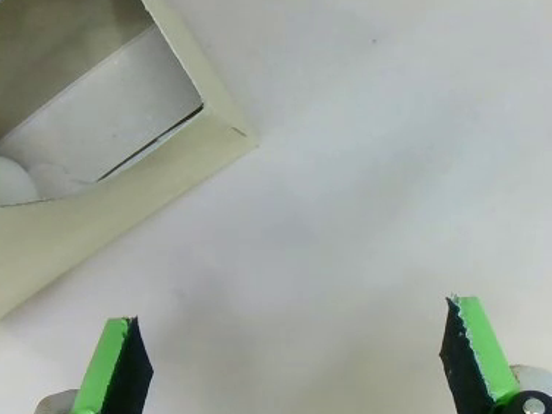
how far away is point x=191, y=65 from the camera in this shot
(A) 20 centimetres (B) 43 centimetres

A

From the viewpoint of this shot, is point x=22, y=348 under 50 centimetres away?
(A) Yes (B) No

A

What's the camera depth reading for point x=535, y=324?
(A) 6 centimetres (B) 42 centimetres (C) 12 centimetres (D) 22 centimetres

D

